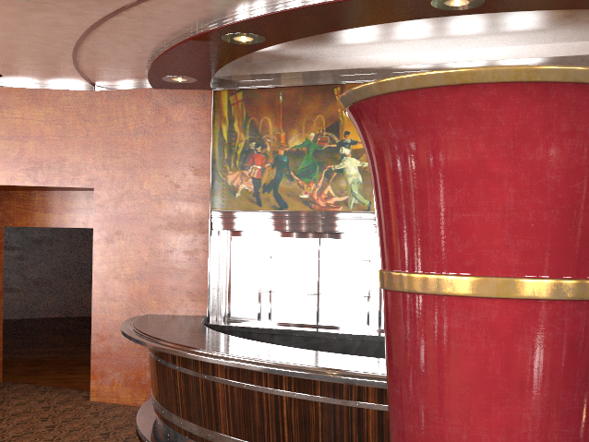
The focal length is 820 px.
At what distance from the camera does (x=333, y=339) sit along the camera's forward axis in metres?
8.32

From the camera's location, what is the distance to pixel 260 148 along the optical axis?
8958mm

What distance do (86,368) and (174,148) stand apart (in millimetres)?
4488

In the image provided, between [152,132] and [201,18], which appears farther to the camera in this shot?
[152,132]

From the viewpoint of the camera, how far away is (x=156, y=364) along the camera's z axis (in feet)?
24.2

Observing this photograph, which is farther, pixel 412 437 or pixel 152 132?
pixel 152 132

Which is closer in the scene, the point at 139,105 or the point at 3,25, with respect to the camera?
the point at 3,25

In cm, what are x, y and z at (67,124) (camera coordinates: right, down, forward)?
(-258, -110, 938)

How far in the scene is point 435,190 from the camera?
84 centimetres

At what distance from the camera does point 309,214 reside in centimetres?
867

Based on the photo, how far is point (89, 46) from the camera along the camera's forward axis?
752cm

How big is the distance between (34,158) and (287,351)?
15.1 ft

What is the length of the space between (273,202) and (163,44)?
223 cm

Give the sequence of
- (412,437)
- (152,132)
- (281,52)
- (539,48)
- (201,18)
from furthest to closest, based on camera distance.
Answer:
1. (152,132)
2. (281,52)
3. (539,48)
4. (201,18)
5. (412,437)

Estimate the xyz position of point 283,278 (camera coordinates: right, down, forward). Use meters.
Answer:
(-0.12, 0.63, 9.02)

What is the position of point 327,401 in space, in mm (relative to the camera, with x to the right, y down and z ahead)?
(225, 1238, 5539)

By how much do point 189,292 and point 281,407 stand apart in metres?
3.49

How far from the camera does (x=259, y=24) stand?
21.0ft

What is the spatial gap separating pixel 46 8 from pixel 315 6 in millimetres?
2084

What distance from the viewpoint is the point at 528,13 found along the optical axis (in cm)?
687

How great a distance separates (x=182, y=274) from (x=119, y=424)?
1.80 metres

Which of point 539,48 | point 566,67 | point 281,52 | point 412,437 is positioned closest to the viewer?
point 566,67

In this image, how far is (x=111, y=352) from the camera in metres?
9.23
